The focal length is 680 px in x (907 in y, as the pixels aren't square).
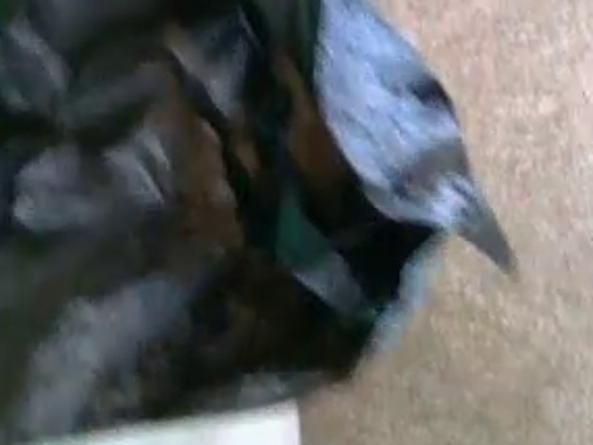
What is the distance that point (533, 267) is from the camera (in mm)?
387

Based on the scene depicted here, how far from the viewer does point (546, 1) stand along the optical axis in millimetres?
488

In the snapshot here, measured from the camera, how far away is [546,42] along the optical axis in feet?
1.536

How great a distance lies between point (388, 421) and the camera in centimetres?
35.9

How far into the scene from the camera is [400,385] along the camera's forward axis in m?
0.368

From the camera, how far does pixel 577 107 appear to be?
0.435 meters

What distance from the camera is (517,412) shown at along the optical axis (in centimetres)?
34.6

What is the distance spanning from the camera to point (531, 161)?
423 mm

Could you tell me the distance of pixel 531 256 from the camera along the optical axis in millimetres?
390
